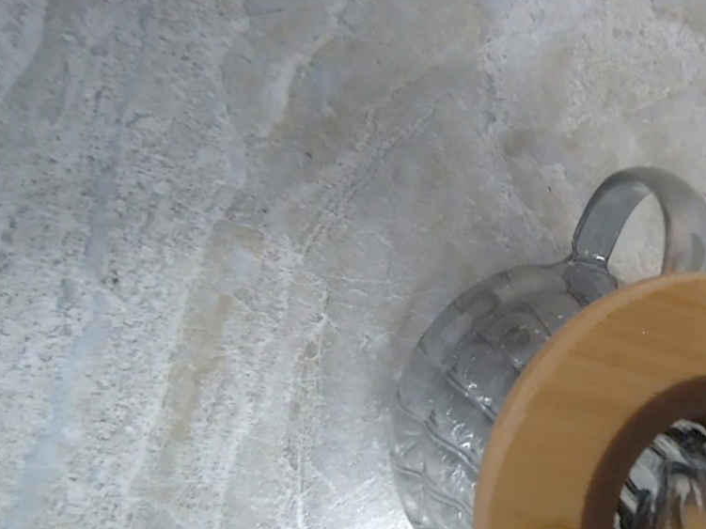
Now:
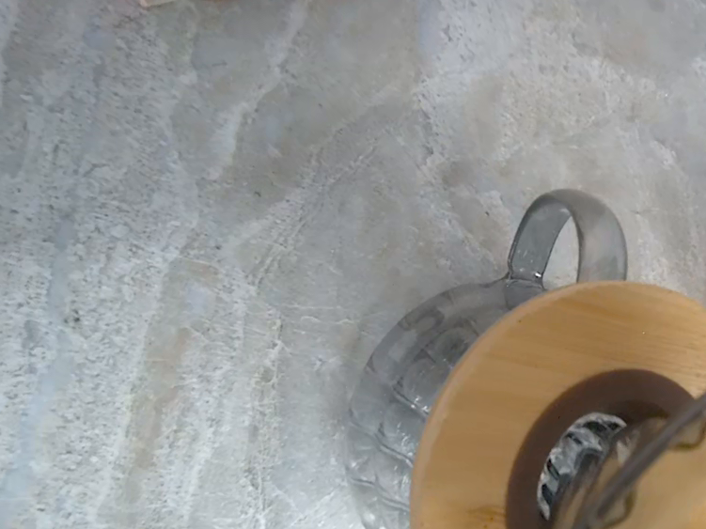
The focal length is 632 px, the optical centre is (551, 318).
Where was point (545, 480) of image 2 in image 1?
[624, 497]
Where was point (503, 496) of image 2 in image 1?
[579, 512]
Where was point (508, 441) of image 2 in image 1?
[587, 450]
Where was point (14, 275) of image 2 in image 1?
[51, 230]
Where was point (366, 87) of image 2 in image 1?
[428, 44]
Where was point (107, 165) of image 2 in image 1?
[151, 116]
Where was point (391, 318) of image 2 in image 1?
[443, 295]
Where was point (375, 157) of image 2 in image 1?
[434, 121]
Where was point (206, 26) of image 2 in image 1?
out of view
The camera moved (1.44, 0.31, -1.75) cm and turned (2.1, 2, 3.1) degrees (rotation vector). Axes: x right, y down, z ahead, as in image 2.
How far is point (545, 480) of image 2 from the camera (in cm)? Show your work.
Match in image 1: (624, 497)
Lens distortion: small, but non-square pixels can throw off triangulation
Depth by eye ≈ 15.2 cm
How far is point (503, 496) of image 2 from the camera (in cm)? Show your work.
Match in image 1: (579, 512)
Lens distortion: small, but non-square pixels can throw off triangulation
Depth by eye ≈ 14.5 cm
